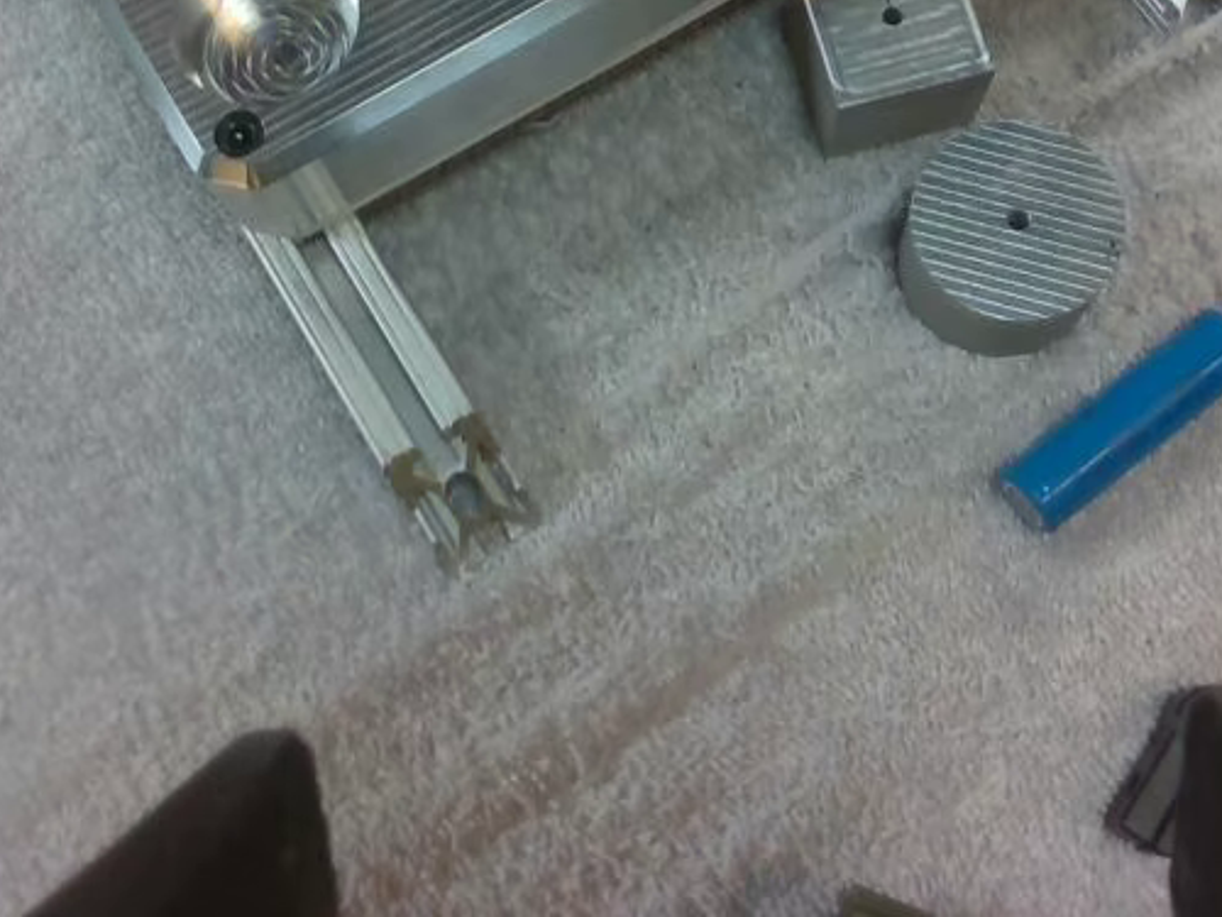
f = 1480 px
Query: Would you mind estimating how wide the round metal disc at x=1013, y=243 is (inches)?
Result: 1.9
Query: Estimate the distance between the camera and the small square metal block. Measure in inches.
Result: 14.0
